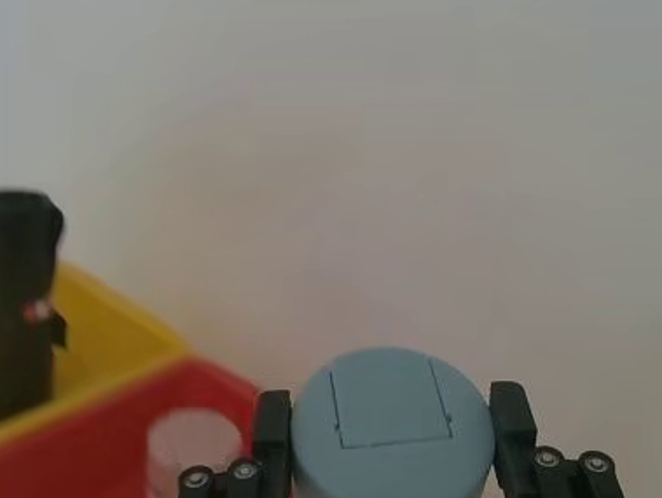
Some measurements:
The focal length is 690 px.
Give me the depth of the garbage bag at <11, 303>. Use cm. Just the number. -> 42.3
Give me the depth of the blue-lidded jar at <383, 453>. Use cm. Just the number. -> 15.5
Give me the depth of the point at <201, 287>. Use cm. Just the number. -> 54.1
